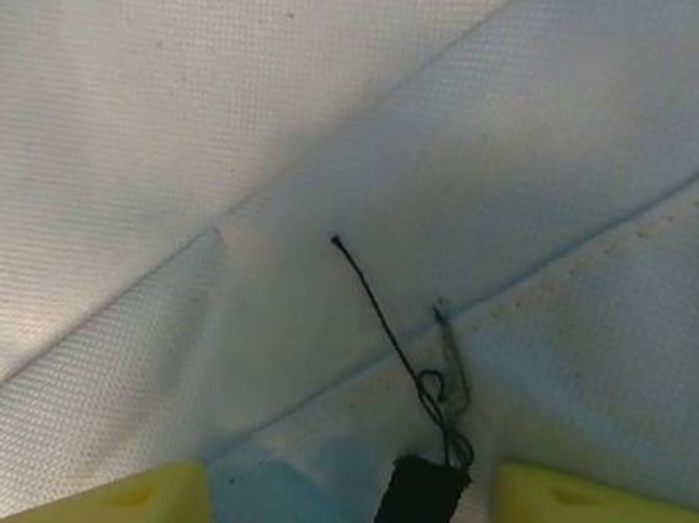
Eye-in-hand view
Less than 20 cm between the lens and the surface at (x=266, y=459)? True or false?
=> True.
If I'm looking through this camera, how far away is the surface at (x=549, y=303)? (in centimetres)
=> 9.0
What's the camera depth reading for the surface at (x=324, y=29)? (in centimetres)
=> 9.2
Which one is more distant from the lens: the surface at (x=341, y=493) or the surface at (x=159, y=479)?
=> surface at (x=341, y=493)
Quick one: depth of the surface at (x=275, y=253)? (in centimetres)
=> 9.7
